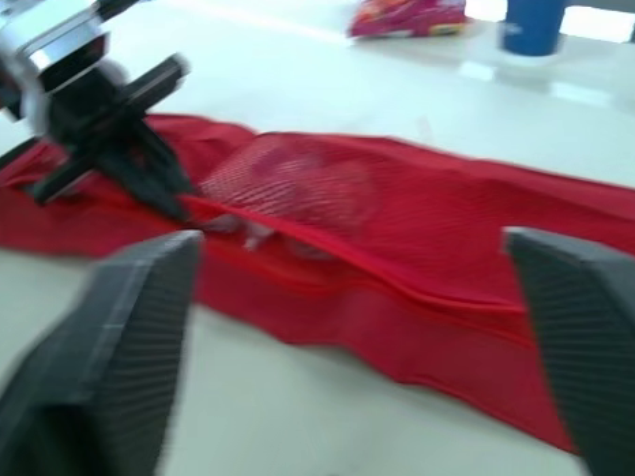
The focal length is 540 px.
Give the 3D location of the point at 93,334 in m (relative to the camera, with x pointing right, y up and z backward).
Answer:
(-0.027, -0.012, -0.064)

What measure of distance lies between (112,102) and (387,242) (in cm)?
17.3

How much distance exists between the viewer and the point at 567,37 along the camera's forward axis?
0.618m

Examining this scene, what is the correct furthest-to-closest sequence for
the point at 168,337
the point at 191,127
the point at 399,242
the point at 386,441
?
the point at 191,127 → the point at 399,242 → the point at 386,441 → the point at 168,337

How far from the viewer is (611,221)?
288mm

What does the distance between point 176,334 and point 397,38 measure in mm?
599

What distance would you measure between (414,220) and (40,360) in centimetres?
25.2

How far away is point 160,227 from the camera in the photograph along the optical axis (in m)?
0.300

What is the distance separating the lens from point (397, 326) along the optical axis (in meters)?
0.235

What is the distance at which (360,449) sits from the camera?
19.8 cm

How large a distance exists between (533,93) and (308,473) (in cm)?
40.9

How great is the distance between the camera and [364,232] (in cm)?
29.1

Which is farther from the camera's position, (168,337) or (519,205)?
(519,205)

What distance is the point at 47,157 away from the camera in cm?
36.6

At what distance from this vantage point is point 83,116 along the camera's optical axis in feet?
0.951

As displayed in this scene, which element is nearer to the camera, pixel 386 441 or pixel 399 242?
pixel 386 441

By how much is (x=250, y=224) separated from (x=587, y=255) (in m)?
0.229

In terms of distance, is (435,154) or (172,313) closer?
(172,313)

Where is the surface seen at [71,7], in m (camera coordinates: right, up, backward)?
(-0.124, 0.116, -0.259)

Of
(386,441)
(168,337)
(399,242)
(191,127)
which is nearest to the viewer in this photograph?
(168,337)

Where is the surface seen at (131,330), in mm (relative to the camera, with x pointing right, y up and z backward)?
(-24, -12, -67)

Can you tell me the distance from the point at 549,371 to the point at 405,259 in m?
0.181

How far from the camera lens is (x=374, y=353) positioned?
225 millimetres
